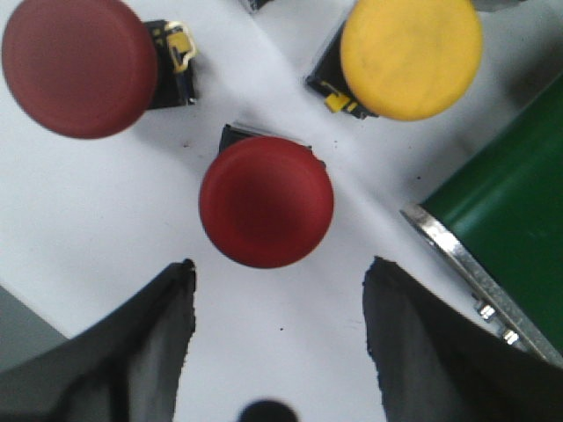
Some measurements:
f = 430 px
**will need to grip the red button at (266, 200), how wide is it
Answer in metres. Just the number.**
0.038

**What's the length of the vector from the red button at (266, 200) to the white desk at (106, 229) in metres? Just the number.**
0.105

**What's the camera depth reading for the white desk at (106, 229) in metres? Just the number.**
0.194

